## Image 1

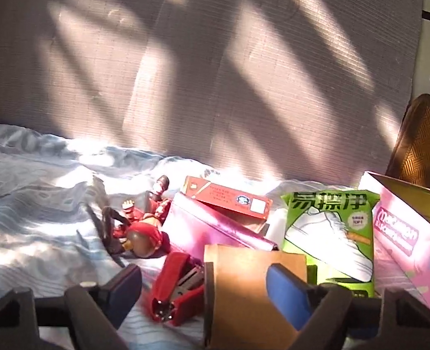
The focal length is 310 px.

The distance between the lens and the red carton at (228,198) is 11.4 inches.
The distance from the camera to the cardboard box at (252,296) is 6.7 inches.
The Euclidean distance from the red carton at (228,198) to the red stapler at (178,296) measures 4.8 inches.
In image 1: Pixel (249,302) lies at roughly 6.7 inches from the camera.
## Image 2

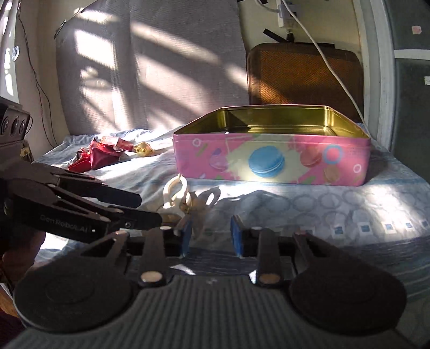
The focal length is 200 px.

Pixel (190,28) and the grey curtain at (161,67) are 6.0 inches apart.
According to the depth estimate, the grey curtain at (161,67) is 21.6 inches from the camera.
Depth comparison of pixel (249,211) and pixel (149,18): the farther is pixel (149,18).
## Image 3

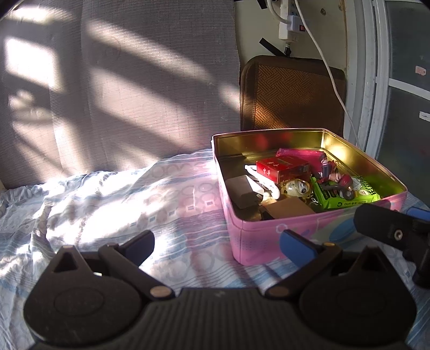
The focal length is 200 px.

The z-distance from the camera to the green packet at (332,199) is 11.5 inches.
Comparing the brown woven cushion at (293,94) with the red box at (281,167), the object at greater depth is the brown woven cushion.
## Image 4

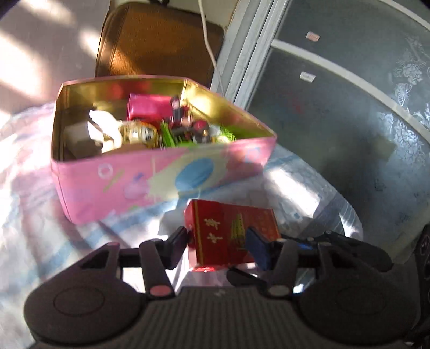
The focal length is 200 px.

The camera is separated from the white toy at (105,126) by 10.2 inches.
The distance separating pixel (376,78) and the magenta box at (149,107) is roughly 19.5 inches.
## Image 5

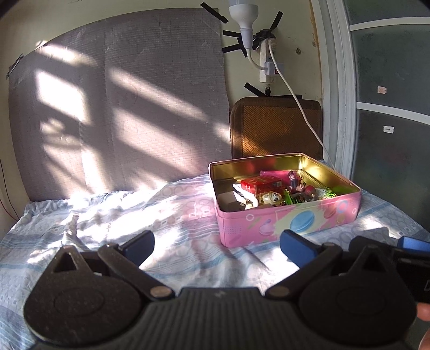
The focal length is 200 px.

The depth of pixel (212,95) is 21.5 inches.
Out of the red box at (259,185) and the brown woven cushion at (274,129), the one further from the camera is the brown woven cushion.
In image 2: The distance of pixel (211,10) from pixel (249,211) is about 22.2 inches.
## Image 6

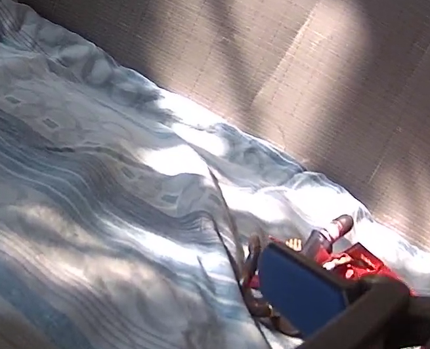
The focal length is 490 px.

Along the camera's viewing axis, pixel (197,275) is 9.5 inches out.
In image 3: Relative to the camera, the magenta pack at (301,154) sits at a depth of 14.9 inches.
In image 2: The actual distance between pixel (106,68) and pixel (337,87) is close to 29.7 inches.
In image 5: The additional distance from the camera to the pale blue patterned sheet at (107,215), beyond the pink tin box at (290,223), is 5.1 inches.
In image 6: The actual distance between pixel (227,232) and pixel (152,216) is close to 1.8 inches.
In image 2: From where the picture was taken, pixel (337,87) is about 18.0 inches away.
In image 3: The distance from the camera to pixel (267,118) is 18.8 inches.
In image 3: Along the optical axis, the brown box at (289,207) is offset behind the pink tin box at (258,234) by 3.0 inches.
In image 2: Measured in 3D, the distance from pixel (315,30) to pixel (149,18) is 19.9 inches.
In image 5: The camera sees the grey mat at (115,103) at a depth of 18.8 inches.
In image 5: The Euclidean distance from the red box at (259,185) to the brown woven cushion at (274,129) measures 10.2 inches.
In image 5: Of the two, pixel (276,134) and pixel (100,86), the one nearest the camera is pixel (100,86).
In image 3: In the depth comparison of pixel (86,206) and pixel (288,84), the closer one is pixel (86,206).
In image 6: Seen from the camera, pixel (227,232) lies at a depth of 11.0 inches.
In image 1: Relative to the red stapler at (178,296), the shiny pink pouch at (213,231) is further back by 2.0 inches.
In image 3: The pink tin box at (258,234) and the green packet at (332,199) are 6.7 inches apart.
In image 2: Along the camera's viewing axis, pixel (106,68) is 22.4 inches out.
